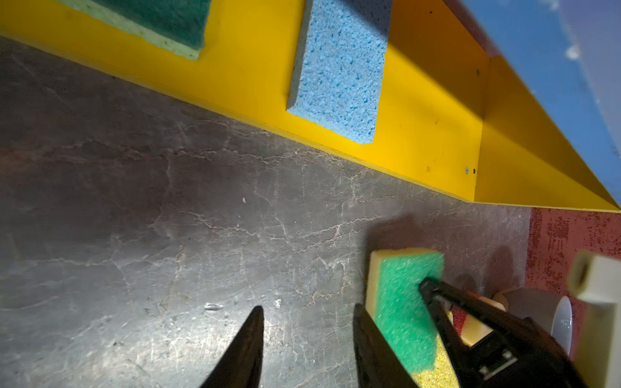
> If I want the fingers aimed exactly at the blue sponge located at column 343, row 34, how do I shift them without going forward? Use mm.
Move the gripper 29 mm right and 113 mm up.
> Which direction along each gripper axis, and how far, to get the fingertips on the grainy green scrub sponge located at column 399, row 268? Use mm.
In the gripper frame, the offset from the fingertips to the grainy green scrub sponge located at column 399, row 268 is 83 mm right, 55 mm down and 82 mm forward.
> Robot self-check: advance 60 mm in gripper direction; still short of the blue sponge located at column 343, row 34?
Yes
